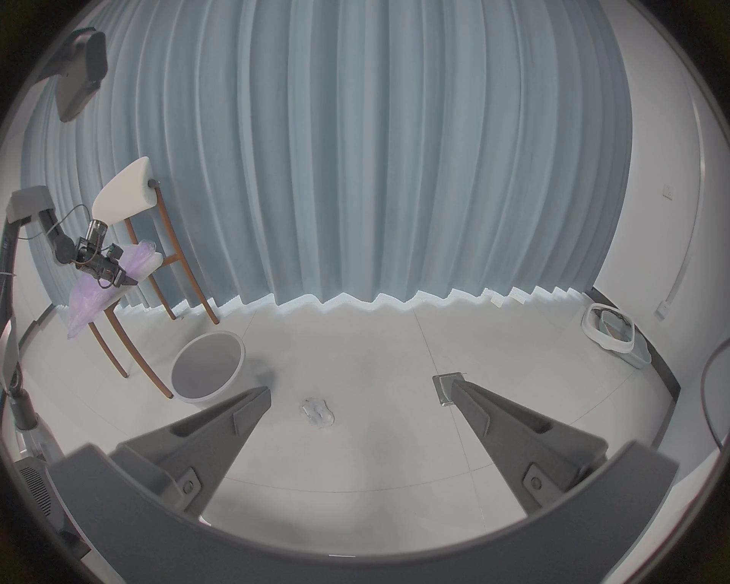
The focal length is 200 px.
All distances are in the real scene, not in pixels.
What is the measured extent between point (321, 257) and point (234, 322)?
55.6 cm

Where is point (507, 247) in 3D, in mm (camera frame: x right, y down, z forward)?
(687, -219, 804)

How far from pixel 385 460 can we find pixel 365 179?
2.871ft

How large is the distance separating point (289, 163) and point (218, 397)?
2.616 ft

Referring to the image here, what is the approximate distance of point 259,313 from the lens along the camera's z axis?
3.010 feet

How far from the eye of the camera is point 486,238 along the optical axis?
0.787m

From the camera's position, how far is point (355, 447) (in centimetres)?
45.1

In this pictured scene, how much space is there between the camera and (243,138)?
50.1cm

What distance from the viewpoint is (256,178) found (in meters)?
0.587

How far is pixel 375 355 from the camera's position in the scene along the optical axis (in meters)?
0.718

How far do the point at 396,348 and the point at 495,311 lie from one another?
0.592m

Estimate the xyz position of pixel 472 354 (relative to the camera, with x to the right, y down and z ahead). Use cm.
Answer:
(43.0, 24.4, 70.1)

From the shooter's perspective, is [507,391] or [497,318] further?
[497,318]

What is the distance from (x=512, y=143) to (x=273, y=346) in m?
1.268

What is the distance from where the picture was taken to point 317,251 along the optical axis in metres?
0.786

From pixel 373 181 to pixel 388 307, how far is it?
0.567m

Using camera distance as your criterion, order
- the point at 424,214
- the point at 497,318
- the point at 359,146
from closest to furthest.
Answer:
the point at 359,146, the point at 424,214, the point at 497,318

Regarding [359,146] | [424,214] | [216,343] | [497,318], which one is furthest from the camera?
[497,318]

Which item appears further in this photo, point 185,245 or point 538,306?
point 538,306

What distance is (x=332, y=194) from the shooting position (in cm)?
71.7

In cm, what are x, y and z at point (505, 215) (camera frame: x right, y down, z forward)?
(61.2, -33.3, 70.1)

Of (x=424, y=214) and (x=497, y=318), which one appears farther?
(x=497, y=318)

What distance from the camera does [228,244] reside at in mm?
730
